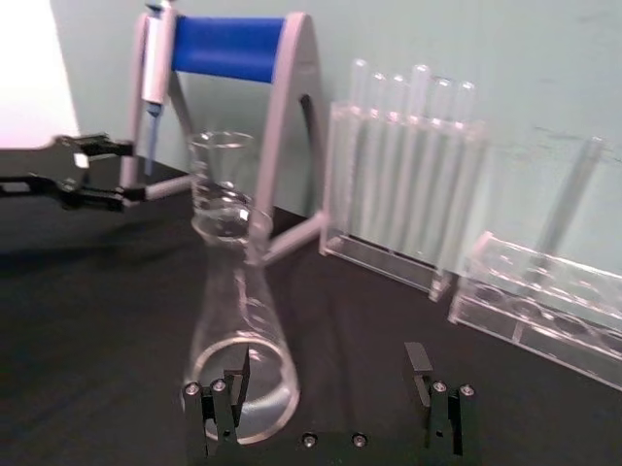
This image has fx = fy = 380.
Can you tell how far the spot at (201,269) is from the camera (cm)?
44.5 cm

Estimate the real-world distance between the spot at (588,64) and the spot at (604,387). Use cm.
27.3 cm

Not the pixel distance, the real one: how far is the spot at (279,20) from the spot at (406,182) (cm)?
23.1 cm

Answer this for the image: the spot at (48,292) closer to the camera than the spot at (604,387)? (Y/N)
N

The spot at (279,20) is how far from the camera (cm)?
40.6 cm

